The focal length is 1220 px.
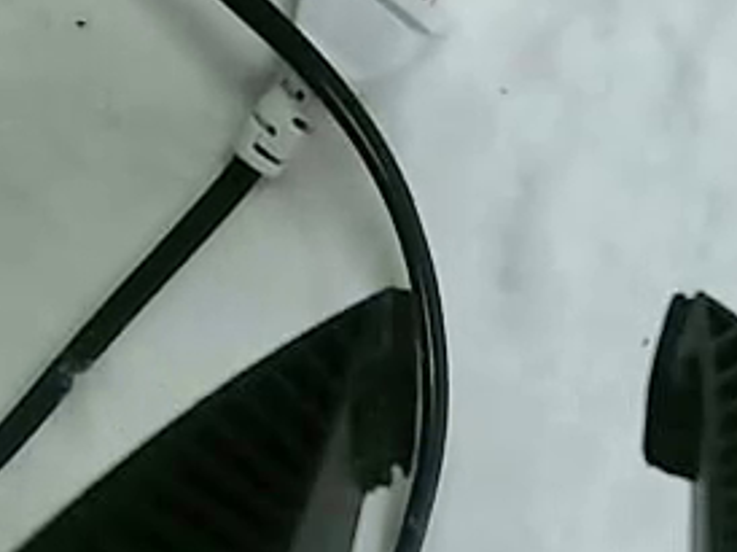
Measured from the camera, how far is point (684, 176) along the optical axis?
0.191 meters

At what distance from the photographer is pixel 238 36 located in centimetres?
19.8

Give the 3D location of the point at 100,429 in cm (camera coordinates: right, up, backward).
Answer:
(-4.4, -2.5, -20.7)

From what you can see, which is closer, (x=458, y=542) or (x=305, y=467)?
(x=305, y=467)

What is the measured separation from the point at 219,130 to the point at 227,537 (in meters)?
0.110

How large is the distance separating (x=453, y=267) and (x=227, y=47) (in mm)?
51

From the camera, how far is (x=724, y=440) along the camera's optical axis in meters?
0.109

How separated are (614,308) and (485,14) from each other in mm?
52

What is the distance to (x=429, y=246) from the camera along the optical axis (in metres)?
0.197

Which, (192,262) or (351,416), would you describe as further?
(192,262)

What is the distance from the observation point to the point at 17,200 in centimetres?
20.6

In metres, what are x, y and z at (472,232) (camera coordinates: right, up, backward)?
(0.017, 0.007, -0.196)

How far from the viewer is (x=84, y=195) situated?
0.204 meters

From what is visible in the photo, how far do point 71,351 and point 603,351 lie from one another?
0.280ft

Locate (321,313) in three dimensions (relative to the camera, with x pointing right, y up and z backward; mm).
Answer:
(-8, -6, -201)

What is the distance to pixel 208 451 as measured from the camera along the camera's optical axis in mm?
111

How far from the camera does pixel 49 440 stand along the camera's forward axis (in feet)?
0.685

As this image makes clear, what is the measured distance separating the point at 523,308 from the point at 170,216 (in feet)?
0.195

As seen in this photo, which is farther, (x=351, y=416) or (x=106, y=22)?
(x=106, y=22)

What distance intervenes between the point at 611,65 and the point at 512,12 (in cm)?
1.8

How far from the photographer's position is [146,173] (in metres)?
0.202
